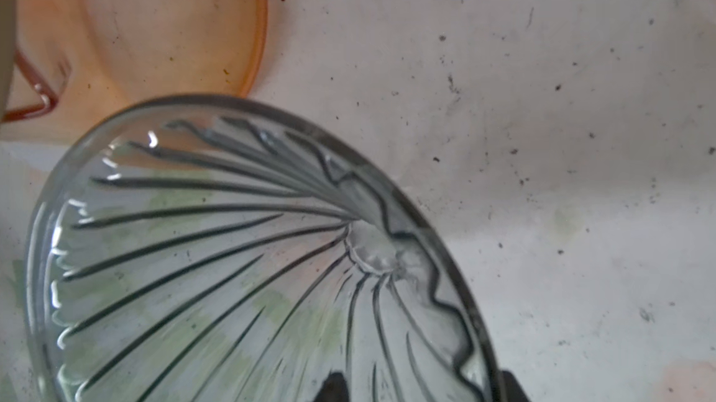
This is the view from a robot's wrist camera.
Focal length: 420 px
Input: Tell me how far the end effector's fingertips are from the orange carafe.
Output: 0.179 m
